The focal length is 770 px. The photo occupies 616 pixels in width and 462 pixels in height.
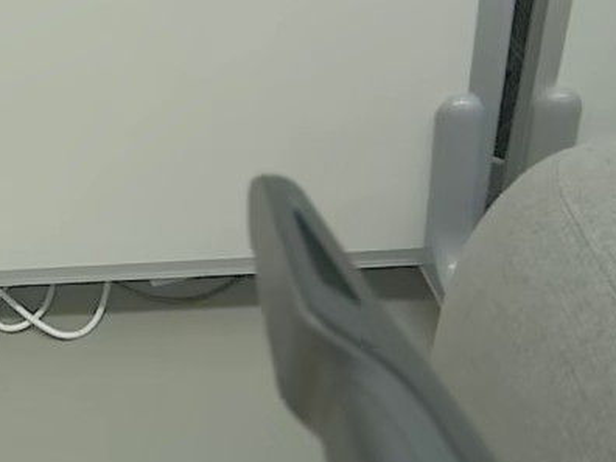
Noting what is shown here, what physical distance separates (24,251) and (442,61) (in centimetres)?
42.8

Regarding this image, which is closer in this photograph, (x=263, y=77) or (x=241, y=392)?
(x=263, y=77)

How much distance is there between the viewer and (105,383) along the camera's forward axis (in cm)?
73.4

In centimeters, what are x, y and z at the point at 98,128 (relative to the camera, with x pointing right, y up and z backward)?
(-18.6, 9.1, -66.2)

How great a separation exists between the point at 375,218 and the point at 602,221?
38.6 cm

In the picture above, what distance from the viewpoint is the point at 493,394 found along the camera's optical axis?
40.4cm

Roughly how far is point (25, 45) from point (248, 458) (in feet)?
1.326

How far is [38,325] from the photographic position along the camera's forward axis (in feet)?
2.582

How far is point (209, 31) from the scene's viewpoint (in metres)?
0.628

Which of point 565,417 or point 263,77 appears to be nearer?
point 565,417

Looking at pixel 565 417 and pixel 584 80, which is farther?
pixel 584 80

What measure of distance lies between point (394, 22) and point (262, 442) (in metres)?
0.378

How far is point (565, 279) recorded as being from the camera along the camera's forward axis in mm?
378

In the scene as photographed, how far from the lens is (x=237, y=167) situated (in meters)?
0.707

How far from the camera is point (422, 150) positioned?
2.404 feet

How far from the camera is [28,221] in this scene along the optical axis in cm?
70.8

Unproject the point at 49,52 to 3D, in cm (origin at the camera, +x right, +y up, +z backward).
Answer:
(-21.8, 15.2, -61.2)

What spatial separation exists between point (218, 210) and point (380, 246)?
6.47 inches

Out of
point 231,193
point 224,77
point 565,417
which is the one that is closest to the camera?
point 565,417

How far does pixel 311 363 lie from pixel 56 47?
59.1 cm

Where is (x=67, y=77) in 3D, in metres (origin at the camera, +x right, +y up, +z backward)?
(-0.206, 0.133, -0.628)

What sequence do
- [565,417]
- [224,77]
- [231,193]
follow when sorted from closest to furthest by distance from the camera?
[565,417]
[224,77]
[231,193]

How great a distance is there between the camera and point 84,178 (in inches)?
27.12
